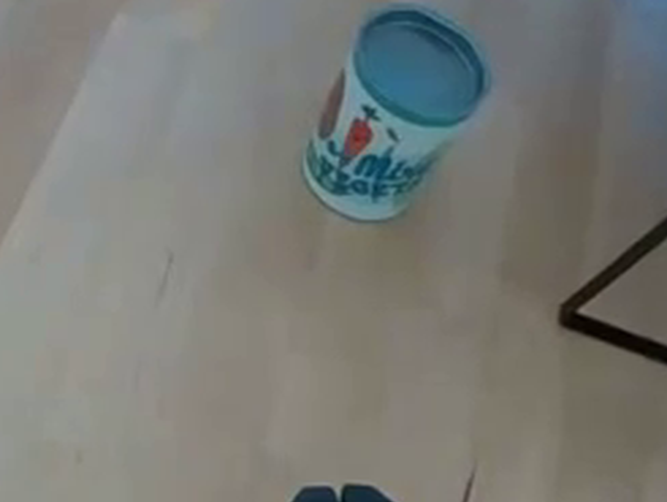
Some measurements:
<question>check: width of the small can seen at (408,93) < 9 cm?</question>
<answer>yes</answer>
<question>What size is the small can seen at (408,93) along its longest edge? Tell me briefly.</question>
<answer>Roughly 10.3 cm at its longest.</answer>
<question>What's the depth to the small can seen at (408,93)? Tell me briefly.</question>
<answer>Estimated at 38.9 cm.</answer>
